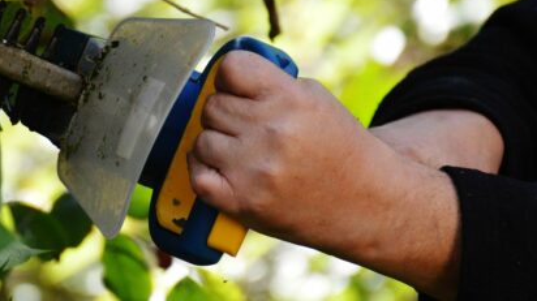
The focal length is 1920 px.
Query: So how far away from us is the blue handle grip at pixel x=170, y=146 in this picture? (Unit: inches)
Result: 59.0 inches
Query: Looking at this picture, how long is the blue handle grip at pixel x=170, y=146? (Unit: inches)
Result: 6.8 inches
